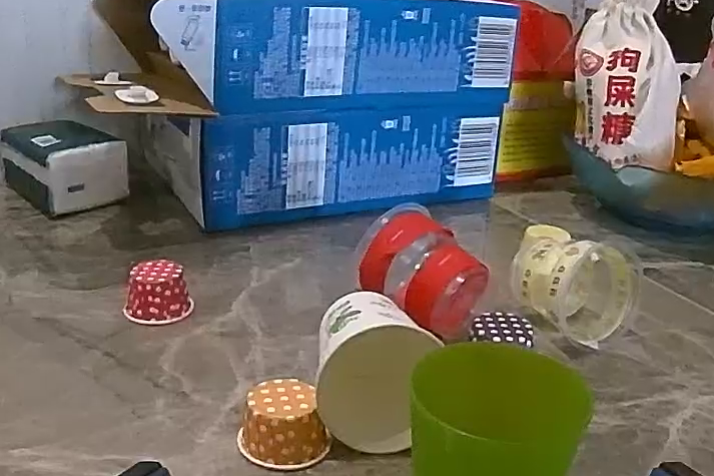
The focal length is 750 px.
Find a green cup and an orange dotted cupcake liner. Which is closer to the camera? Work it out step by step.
Green cup: pixel (517, 400), depth ~ 32.0 cm
Orange dotted cupcake liner: pixel (283, 431), depth ~ 36.2 cm
Compare the depths: 32.0 < 36.2
Answer: green cup
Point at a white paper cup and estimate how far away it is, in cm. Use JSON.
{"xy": [372, 346], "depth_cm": 36.6}
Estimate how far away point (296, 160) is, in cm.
65.1
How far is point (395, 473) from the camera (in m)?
0.373
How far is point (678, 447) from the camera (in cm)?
40.5
